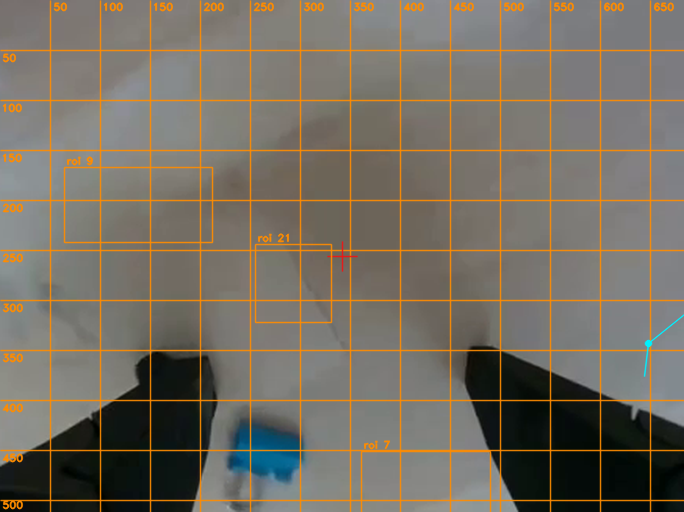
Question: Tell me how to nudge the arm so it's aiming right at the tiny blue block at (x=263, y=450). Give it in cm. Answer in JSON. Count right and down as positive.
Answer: {"right_cm": -1.7, "down_cm": 1.8}

